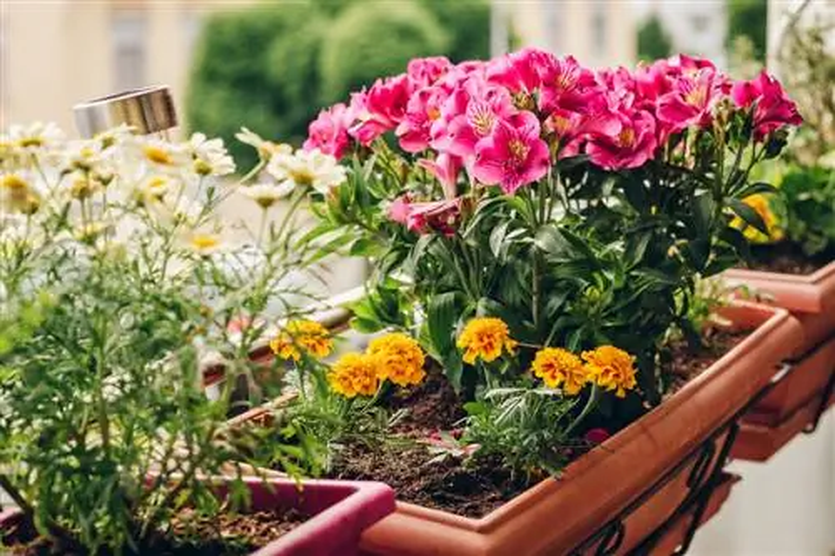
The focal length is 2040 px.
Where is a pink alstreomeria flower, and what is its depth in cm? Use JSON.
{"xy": [513, 154], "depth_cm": 175.6}
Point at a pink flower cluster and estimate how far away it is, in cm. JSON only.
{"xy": [540, 116], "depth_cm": 180.8}
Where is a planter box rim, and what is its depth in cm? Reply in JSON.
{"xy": [618, 438], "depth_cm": 181.7}
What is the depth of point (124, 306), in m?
1.470
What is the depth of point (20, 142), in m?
1.508
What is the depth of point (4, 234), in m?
1.527
